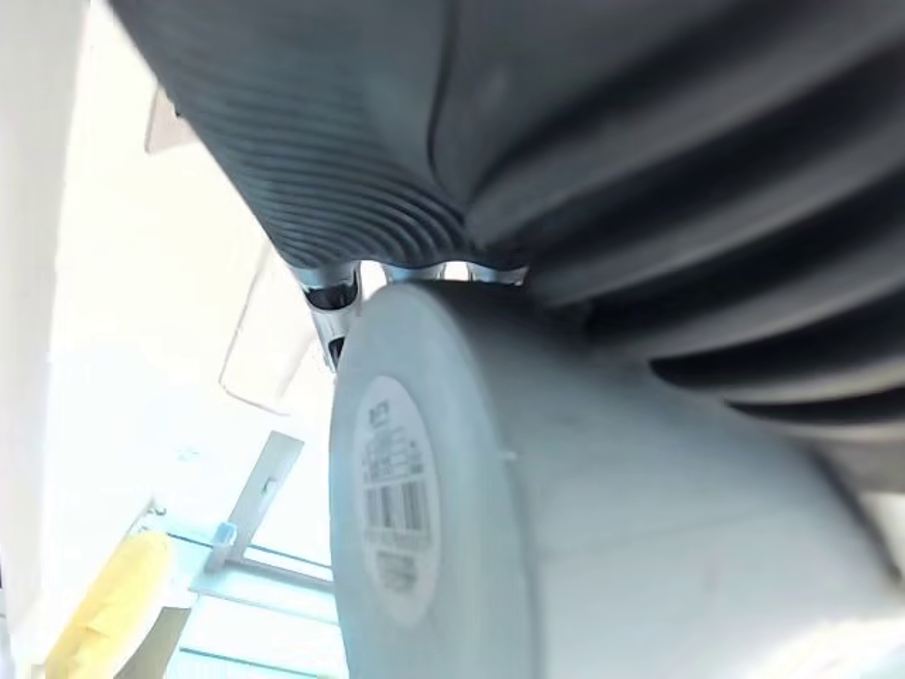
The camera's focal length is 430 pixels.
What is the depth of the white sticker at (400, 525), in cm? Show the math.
True size ≈ 4.5 cm
Endpoints: (385, 376), (410, 624)
Apparent size = √((410 − 385)² + (624 − 376)²) = 249 px
Distance from the camera = focal length × true size ÷ apparent size = 430 × 4.5 ÷ 249 = 7.8 cm
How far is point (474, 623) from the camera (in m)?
0.062
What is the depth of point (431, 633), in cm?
7.2
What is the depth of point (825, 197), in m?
0.047
